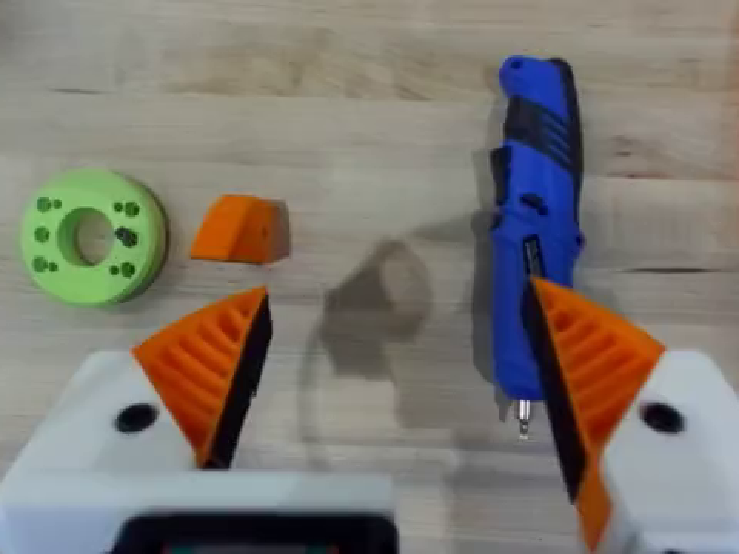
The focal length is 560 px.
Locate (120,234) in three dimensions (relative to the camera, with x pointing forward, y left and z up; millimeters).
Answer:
(360, 158, 27)

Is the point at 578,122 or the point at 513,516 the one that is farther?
the point at 513,516

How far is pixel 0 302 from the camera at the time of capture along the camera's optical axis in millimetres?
387

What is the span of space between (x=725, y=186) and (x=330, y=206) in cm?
25.6

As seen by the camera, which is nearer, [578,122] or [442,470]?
[578,122]

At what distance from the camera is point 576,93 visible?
33.6 cm

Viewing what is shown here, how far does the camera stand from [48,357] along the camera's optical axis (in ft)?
1.265

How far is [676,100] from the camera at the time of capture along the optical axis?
1.176ft

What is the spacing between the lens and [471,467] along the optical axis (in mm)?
368

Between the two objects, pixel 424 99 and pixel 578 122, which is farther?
pixel 424 99

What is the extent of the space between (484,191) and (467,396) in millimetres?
134

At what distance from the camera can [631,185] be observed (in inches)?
14.18

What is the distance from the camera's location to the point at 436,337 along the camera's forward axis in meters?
0.368

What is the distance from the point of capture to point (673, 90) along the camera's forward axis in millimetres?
358

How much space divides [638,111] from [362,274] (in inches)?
8.20

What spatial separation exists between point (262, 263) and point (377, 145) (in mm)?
110

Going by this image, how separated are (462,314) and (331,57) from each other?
191 millimetres

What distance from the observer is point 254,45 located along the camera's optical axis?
37.5cm

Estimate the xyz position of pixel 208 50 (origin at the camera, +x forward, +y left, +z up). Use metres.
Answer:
(0.377, 0.108, 0.152)

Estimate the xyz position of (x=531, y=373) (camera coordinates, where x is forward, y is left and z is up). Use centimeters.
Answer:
(32.4, -9.4, -5.6)

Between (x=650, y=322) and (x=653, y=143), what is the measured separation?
11.6cm
